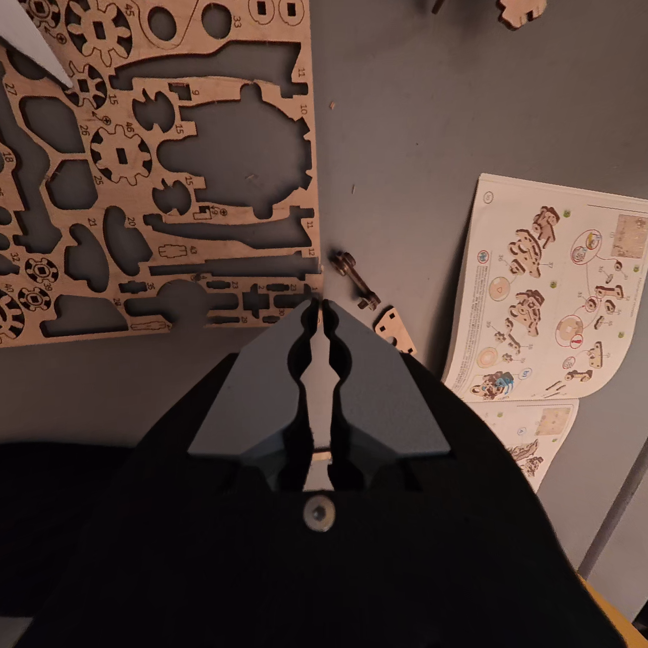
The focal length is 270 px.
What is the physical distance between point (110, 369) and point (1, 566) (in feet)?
0.436

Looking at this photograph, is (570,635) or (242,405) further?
(242,405)

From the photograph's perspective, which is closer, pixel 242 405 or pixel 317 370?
pixel 242 405

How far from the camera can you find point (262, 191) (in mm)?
136

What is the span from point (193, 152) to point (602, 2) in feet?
0.707

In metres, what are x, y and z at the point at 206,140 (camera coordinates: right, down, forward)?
(-0.054, -0.085, 0.125)

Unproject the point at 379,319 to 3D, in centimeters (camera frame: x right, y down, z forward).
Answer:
(3.5, -0.3, 17.0)

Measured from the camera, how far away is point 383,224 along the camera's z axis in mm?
153

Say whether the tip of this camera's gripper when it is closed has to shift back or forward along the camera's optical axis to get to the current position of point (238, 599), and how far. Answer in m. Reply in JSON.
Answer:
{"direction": "back", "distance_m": 0.112}

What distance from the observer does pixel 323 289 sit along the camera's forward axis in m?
0.159

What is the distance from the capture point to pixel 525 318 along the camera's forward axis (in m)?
0.177

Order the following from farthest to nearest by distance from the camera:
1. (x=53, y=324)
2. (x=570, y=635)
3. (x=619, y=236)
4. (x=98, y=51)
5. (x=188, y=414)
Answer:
(x=619, y=236)
(x=53, y=324)
(x=98, y=51)
(x=188, y=414)
(x=570, y=635)

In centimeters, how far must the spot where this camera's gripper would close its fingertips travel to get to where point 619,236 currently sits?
20.2

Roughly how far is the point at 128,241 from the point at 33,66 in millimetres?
69

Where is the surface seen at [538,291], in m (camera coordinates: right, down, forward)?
(0.138, -0.021, 0.175)

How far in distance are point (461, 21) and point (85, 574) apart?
0.228 metres

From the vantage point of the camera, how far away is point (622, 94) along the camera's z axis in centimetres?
15.2

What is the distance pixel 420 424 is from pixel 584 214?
0.195 metres

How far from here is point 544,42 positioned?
0.449 feet

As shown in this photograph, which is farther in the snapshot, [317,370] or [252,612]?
[317,370]

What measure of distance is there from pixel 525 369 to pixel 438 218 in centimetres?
12.1

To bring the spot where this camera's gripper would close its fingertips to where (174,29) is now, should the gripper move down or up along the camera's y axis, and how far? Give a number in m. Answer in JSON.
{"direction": "up", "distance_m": 0.107}

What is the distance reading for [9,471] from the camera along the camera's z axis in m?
0.143

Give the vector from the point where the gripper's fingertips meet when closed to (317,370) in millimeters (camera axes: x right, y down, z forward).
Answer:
(-3, 43, 23)

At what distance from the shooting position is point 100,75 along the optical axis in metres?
0.109

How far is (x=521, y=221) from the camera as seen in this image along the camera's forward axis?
16.4 centimetres

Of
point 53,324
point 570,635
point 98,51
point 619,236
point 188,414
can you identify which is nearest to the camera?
point 570,635
